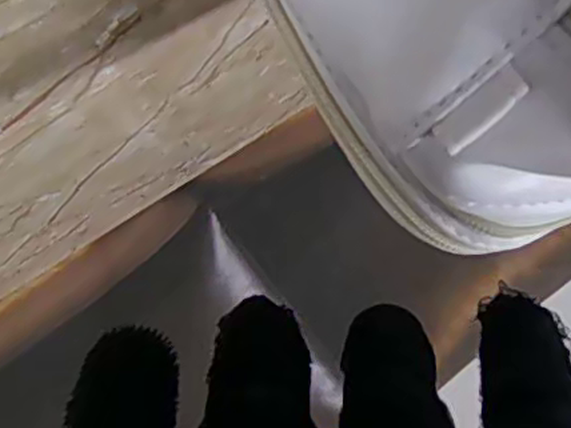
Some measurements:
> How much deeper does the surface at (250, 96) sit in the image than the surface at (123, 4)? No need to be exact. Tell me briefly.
17 centimeters.
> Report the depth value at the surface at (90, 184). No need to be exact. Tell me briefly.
Around 39 centimeters.
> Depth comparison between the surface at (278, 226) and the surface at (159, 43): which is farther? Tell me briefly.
It's the surface at (278, 226).
